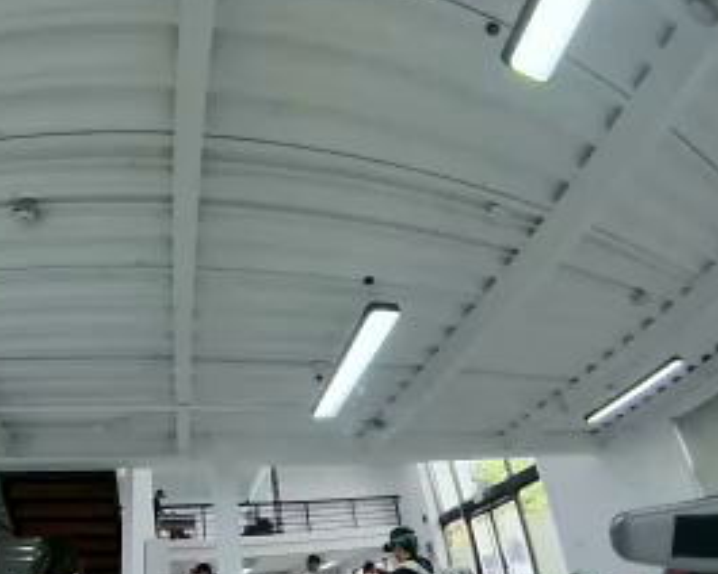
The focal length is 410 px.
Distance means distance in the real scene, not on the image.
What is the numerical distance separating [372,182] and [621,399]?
11.330 ft

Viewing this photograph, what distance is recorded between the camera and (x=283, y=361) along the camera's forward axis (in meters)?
2.916

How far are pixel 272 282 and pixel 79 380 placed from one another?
1.627m

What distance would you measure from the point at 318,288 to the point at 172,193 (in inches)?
39.39

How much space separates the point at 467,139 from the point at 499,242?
0.739m

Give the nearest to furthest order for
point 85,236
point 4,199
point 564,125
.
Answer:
point 4,199, point 85,236, point 564,125

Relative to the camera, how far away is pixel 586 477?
512.5 cm

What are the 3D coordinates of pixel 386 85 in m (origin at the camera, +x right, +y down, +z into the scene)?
(0.128, -0.825, 1.749)

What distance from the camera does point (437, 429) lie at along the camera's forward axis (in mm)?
4438

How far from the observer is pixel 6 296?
1.814m

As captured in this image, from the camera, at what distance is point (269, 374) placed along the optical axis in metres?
2.999

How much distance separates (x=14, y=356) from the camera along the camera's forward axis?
2.104 meters

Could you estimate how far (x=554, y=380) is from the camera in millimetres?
4123

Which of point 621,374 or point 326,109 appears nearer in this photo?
point 326,109

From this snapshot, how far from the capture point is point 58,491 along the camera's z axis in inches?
118.66

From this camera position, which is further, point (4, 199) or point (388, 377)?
point (388, 377)

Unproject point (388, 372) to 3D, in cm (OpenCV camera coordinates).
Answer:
(25.4, 67.6, 334.8)

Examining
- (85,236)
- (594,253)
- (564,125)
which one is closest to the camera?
(85,236)

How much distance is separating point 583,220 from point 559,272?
0.694 m

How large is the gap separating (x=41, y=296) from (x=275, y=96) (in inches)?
63.15

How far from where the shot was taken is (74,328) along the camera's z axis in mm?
2137

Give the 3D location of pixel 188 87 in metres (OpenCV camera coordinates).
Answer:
(-0.543, -0.723, 1.379)

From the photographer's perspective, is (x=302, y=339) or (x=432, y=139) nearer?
(x=432, y=139)
